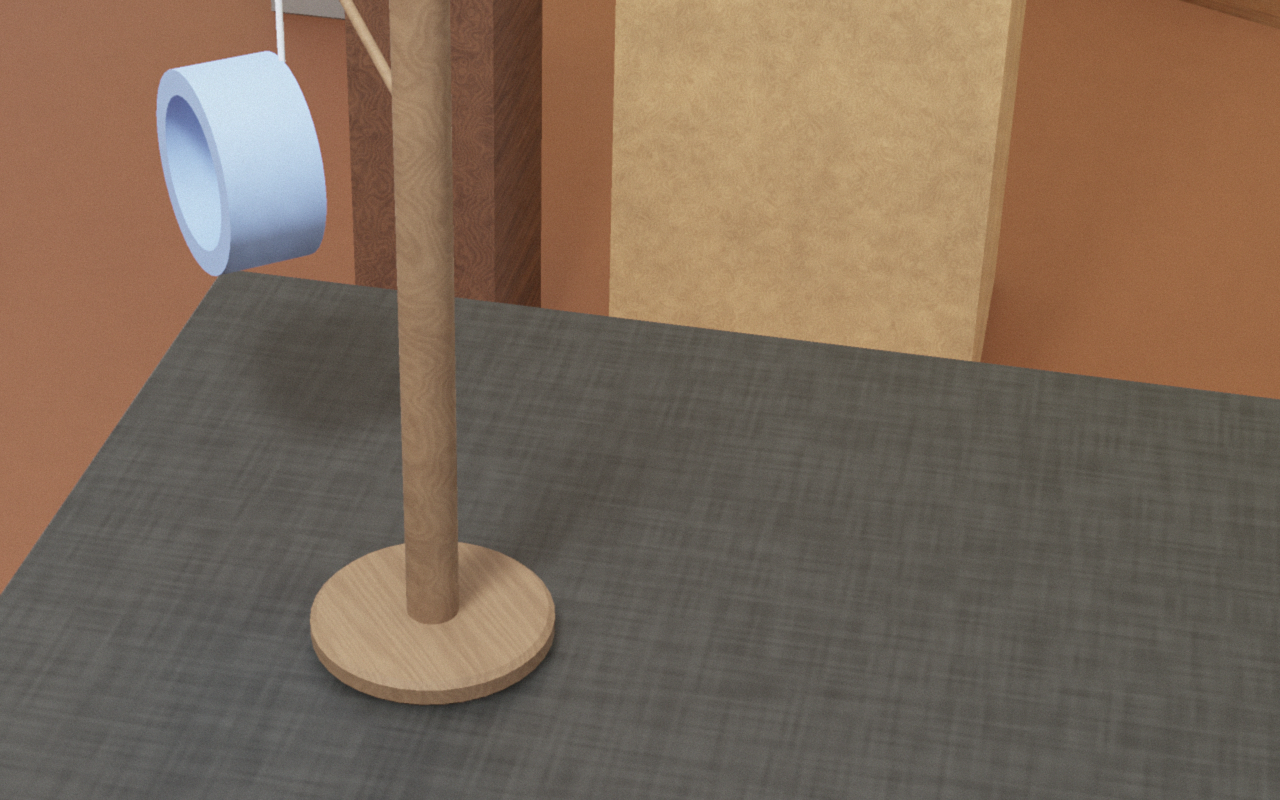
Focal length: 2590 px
distance from camera to the surface at (x=665, y=300) in m?
Depth: 2.4 meters.
Is it the surface at (x=721, y=236) or the surface at (x=204, y=746) that's closer to the camera?
That would be the surface at (x=204, y=746).
How much distance lies between the surface at (x=355, y=579) and the surface at (x=665, y=300), point to point in m?
I get 1.2 meters.
From where this photo was taken, how far away is the surface at (x=503, y=662) in m?
Close to 1.2 meters.
Distance from camera to the surface at (x=528, y=581): does it exceed 0.6 meters?
Yes.
What is the distance between the surface at (x=528, y=581) and the surface at (x=204, y=746), measured point to point in m?
They're about 0.2 meters apart.
